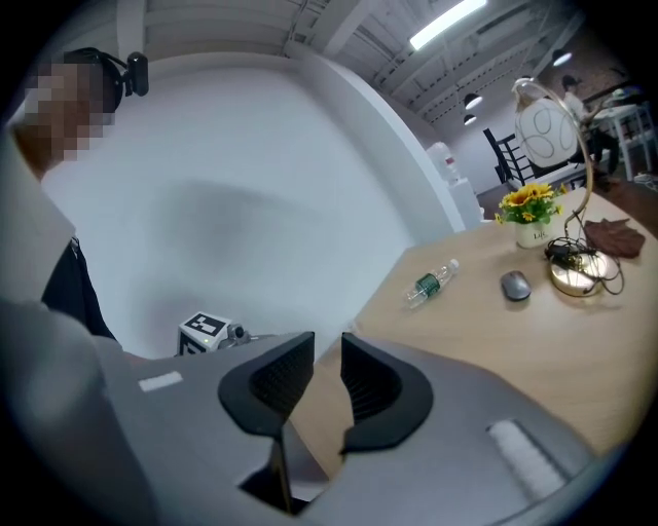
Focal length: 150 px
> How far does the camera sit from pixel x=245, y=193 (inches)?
about 19.9 inches
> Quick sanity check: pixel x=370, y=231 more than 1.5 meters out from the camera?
no
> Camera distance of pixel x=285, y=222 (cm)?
about 56.7 centimeters
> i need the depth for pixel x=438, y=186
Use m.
about 0.982 meters
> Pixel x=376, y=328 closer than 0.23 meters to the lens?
no
